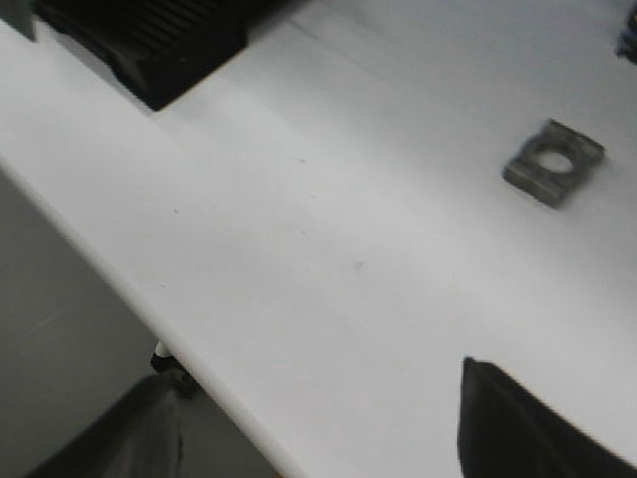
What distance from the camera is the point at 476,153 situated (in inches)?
15.28

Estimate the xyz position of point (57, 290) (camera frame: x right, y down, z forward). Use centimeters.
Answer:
(-52.9, 10.4, 122.5)

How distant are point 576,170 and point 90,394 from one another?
98.6cm

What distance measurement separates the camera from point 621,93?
1.316 feet

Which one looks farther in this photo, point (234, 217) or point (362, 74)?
point (362, 74)

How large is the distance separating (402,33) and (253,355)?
0.267 metres

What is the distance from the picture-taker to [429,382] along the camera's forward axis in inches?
12.30

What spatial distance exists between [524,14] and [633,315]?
0.795ft

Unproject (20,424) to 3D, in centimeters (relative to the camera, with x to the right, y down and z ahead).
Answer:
(-53.5, 33.3, 108.5)

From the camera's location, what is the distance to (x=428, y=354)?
32.0 centimetres

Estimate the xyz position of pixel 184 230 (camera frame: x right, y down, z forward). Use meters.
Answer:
(-0.084, -0.005, 0.378)

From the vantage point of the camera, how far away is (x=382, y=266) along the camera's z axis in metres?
0.351

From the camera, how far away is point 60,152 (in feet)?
1.393

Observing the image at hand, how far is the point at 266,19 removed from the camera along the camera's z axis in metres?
0.475

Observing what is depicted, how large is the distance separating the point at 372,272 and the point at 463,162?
99 mm

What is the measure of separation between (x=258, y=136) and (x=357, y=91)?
0.254 ft

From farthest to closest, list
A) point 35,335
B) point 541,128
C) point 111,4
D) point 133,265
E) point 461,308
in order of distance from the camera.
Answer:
point 35,335 → point 111,4 → point 541,128 → point 133,265 → point 461,308

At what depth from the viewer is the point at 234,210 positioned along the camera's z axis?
0.383 metres

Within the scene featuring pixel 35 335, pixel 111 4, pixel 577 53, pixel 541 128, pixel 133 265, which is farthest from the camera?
pixel 35 335

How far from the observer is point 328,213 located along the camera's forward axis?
374 millimetres

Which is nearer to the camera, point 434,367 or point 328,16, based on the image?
point 434,367

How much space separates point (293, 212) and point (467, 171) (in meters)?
0.112

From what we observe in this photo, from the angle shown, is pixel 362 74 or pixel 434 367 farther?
pixel 362 74
